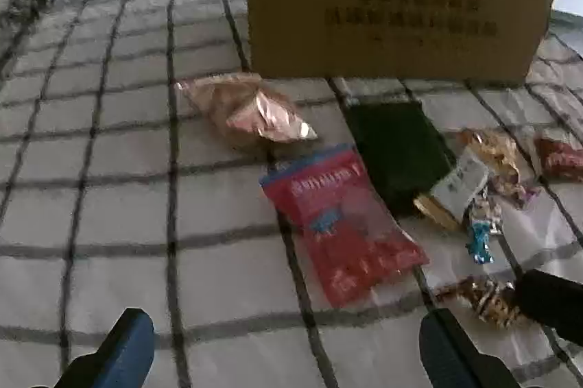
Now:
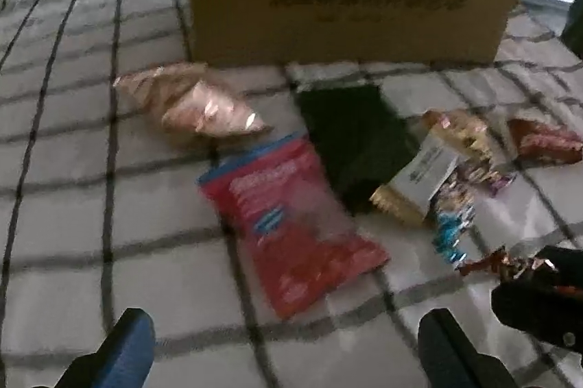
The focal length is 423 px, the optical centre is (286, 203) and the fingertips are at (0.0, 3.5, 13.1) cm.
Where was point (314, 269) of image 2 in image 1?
[363, 265]
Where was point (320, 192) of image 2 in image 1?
[369, 197]
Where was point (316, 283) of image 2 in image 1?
[365, 277]
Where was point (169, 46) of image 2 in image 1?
[223, 54]
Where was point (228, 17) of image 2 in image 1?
[284, 32]
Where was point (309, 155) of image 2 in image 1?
[358, 164]
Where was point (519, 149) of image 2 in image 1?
[544, 166]
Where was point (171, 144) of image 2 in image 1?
[231, 147]
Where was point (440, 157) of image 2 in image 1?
[475, 170]
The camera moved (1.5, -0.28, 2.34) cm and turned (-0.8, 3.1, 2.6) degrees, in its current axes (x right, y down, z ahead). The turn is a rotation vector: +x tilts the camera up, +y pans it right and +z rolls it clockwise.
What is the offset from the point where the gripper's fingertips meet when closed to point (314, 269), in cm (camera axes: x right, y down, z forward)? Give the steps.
Same point in image 1: (363, 265)
Lens distortion: small
With the camera's turn undone = (363, 265) rotated by (0.8, -3.1, -2.6) degrees = (342, 255)
Shift in x = 342 - 314 = 28 px
Pixels from centre = 342 - 286 = 56 px
Depth = (focal length * move right - pixels from centre * move ahead) / shift = (423 * 1.5 - 56 * 2.34) / 28 = (634.5 - 131.04) / 28 = 503.46 / 28 = 18.0 cm
Right of the camera = (x - centre x) * depth / focal length = (314 - 286) * 18.0 / 423 = 1.2 cm
Down from the camera = (y - centre y) * depth / focal length = (269 - 203) * 18.0 / 423 = 2.8 cm
From the fingertips = (right, down, depth) - fingertips = (1.2, 2.8, 18.0) - (0.0, 3.5, 13.1) = (1.2, -0.7, 4.9) cm
Between the fingers? no
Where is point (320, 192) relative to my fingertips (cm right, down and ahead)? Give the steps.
Same point in image 1: (369, 197)
Lens distortion: small
With the camera's turn undone = (369, 197) rotated by (0.8, -3.1, -2.6) degrees = (345, 188)
Shift in x = 345 - 320 = 25 px
Pixels from centre = 345 - 286 = 59 px
Depth = (focal length * move right - pixels from centre * move ahead) / shift = (423 * 1.5 - 59 * 2.34) / 25 = (634.5 - 138.06) / 25 = 496.44 / 25 = 19.9 cm
Right of the camera = (x - centre x) * depth / focal length = (320 - 286) * 19.9 / 423 = 1.6 cm
Down from the camera = (y - centre y) * depth / focal length = (192 - 203) * 19.9 / 423 = -0.5 cm
From the fingertips = (right, down, depth) - fingertips = (1.6, -0.5, 19.9) - (0.0, 3.5, 13.1) = (1.6, -4.0, 6.8) cm
Between the fingers? no
